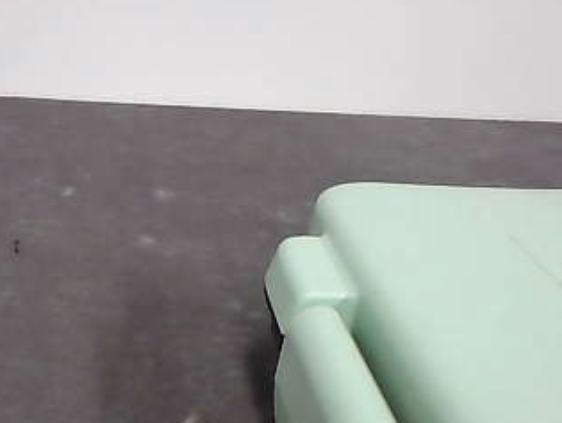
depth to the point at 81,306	40.3 centimetres
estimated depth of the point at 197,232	49.7 centimetres
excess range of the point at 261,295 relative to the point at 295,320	15.1 centimetres
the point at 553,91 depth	81.3 centimetres
